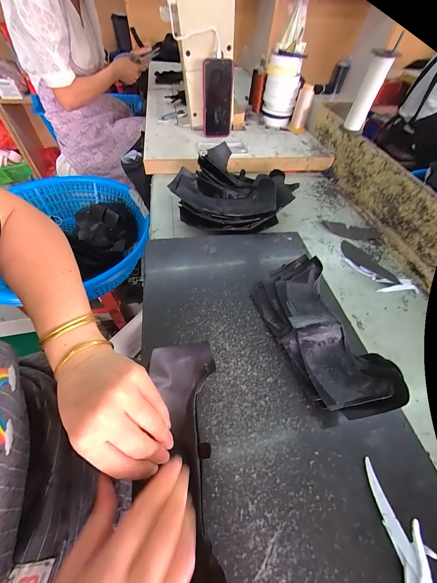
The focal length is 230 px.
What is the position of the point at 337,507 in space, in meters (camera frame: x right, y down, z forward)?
(0.111, 0.202, 0.211)

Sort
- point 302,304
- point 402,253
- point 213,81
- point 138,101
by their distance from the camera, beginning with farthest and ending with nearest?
point 138,101 → point 213,81 → point 402,253 → point 302,304

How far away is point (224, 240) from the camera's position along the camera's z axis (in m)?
0.433

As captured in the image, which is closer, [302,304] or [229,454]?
[229,454]

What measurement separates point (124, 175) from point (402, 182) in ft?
3.325

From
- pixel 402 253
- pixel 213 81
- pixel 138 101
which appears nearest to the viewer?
pixel 402 253

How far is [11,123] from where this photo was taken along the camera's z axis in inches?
57.49

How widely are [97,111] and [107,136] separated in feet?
0.357

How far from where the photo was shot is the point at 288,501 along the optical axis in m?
0.211

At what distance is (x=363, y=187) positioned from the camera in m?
0.572

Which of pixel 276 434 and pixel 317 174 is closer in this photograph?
pixel 276 434

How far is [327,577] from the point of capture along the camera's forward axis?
7.27 inches

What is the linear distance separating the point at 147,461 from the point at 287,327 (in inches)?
8.31

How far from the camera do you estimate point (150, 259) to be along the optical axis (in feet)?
1.379

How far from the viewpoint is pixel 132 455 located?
18.2 cm

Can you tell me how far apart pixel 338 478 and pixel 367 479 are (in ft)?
0.095

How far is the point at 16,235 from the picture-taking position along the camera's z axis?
0.756 feet

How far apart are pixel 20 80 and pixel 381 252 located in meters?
2.088

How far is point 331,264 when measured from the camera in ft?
1.469

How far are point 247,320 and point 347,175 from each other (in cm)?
56.1

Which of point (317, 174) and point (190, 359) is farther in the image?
point (317, 174)

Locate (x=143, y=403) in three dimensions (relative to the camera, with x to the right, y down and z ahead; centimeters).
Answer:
(-6.5, 9.6, 19.4)

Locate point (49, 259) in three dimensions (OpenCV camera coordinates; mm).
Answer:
(-183, -35, 243)
